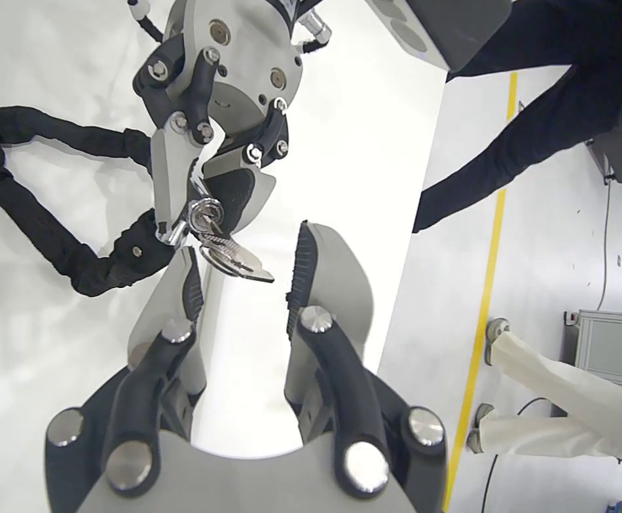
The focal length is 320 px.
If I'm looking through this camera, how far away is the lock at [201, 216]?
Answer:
13.9 cm
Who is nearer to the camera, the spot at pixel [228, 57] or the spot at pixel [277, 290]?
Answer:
The spot at pixel [228, 57]
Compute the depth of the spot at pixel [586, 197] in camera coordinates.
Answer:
292.1 cm
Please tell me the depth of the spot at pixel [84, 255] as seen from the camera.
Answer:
23.9 cm
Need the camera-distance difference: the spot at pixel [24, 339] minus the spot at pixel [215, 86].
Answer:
8.0 cm
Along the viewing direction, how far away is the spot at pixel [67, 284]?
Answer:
24.3 cm
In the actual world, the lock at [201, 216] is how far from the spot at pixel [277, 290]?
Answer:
19.6 cm
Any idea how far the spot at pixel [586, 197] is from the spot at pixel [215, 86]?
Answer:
370.3 cm
